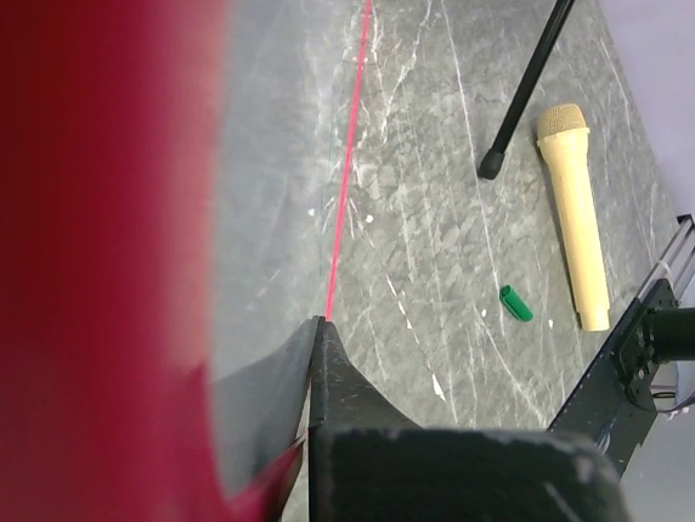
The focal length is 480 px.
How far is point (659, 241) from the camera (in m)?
0.669
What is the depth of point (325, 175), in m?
0.330
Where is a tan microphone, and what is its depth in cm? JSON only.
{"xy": [561, 129], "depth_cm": 47.1}
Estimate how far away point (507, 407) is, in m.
0.412
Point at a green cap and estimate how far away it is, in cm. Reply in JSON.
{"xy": [510, 299], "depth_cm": 42.7}
